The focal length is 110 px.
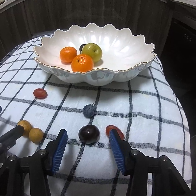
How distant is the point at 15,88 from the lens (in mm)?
201

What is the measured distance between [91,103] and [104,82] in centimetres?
4.6

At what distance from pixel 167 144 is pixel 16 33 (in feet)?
3.513

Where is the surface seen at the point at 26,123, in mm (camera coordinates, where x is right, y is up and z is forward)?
(-107, -39, 132)

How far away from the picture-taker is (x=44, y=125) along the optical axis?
0.152 meters

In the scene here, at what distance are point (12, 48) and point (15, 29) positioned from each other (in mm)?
217

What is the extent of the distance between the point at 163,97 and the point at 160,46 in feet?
2.164

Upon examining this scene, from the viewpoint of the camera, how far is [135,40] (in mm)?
265

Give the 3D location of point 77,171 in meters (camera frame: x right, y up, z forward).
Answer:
(-0.025, -0.096, 0.114)

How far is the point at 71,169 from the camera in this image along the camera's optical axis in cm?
11.5

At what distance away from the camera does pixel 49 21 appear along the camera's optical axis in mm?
540

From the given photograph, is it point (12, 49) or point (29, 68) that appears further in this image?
point (12, 49)

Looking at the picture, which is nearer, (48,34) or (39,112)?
(39,112)

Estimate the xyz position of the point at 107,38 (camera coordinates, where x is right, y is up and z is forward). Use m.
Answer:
(0.034, 0.195, 0.313)

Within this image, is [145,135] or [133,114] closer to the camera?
[145,135]

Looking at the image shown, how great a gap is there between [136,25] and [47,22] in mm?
606

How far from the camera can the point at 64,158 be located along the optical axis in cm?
12.4

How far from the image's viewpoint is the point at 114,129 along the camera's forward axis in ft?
0.382

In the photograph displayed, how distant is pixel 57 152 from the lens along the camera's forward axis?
7.5 cm

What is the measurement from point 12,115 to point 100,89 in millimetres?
183

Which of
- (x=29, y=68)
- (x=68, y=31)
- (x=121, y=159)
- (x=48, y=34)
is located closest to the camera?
(x=121, y=159)

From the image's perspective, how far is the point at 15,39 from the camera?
608 mm

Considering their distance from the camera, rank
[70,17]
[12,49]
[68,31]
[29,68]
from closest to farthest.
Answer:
[29,68], [68,31], [70,17], [12,49]
